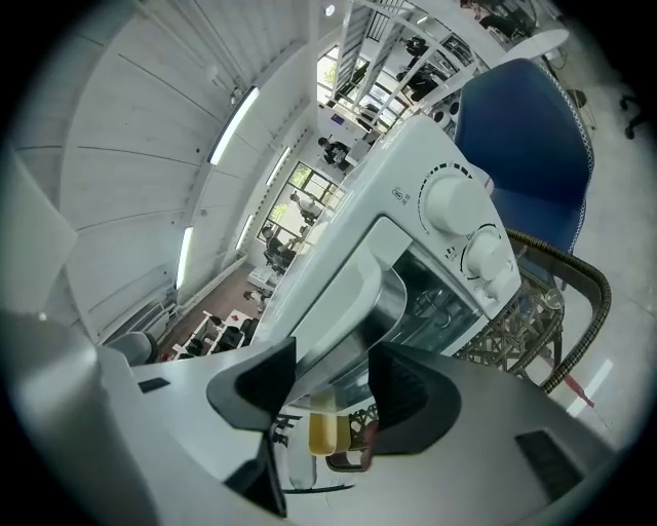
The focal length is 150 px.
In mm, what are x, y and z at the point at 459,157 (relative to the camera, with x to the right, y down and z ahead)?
(84, -69, 72)

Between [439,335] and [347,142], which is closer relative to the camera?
[439,335]

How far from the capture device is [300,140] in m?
3.77

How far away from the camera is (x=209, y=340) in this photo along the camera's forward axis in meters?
2.28

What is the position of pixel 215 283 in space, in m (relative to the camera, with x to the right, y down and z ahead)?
(-3.251, 0.548, 3.722)

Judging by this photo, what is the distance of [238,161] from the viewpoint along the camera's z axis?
259.7cm

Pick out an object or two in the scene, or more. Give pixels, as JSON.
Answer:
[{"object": "wire bench", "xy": [509, 334]}, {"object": "pale bar handle", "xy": [349, 308]}, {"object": "glass door", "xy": [437, 298]}]

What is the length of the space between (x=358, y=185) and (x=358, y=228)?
37 mm

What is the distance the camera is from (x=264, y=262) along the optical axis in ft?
15.17

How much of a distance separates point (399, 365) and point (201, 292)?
464.6 centimetres

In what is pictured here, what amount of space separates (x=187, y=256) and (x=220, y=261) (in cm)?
153.9

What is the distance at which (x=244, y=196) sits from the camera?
3608 mm

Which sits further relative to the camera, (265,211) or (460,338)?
(265,211)

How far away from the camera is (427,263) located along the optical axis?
0.364 feet

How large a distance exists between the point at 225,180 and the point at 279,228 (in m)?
2.02

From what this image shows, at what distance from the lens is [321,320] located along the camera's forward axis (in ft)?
0.36

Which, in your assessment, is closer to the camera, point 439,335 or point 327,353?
point 327,353

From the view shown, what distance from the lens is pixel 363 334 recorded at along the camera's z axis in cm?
7.2
